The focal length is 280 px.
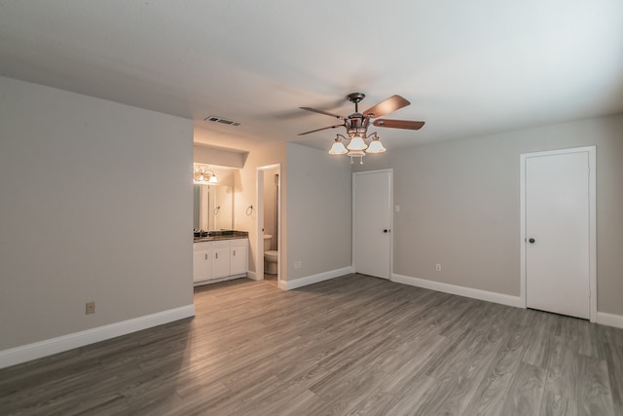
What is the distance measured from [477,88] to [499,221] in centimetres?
232

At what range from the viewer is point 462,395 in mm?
2104

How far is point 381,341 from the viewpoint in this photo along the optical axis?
9.61 ft

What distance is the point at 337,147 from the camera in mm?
2793

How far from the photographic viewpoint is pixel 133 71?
91.4 inches

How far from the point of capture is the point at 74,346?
276cm

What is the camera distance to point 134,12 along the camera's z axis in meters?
1.62

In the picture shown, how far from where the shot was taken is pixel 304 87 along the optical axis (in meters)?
2.56

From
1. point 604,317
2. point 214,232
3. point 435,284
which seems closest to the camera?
point 604,317

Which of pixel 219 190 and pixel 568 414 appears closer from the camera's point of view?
pixel 568 414

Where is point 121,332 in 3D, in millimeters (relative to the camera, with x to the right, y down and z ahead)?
(-2059, 1348, 3037)

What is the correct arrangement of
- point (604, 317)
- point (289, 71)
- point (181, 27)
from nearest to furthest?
point (181, 27) < point (289, 71) < point (604, 317)

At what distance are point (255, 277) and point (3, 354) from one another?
3.39 metres

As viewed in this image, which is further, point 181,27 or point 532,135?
point 532,135

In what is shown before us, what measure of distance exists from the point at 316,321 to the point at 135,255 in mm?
2235

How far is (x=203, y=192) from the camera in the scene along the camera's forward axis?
5.63 meters

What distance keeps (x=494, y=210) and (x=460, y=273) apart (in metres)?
1.09

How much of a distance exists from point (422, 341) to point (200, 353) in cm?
224

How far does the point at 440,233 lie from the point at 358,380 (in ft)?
10.3

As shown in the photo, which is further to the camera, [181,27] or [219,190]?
[219,190]

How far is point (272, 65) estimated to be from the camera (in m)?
2.21

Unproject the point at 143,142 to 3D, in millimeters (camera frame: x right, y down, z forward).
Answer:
(-1928, -749, 3223)

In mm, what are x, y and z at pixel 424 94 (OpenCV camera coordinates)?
(1102, -1106, 2727)
